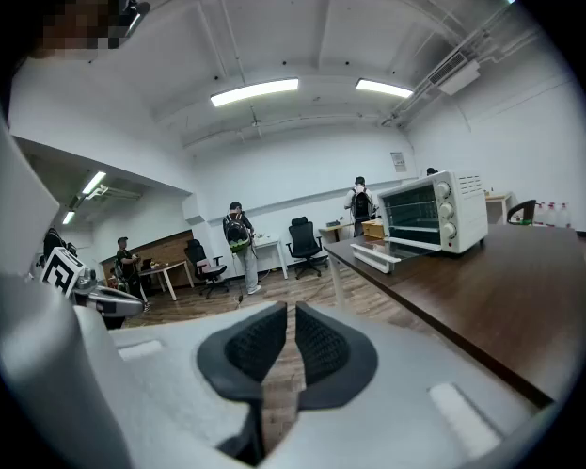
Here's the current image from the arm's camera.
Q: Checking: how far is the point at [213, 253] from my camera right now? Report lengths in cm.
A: Estimated at 285.6 centimetres.
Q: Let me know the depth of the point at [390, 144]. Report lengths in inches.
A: Approximately 113.4 inches.
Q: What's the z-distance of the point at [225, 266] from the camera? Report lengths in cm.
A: About 265.6 centimetres from the camera.
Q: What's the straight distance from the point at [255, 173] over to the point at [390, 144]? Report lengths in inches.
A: Roughly 137.3 inches in a straight line.
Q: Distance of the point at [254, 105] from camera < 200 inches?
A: yes
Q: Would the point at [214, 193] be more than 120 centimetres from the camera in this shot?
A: yes
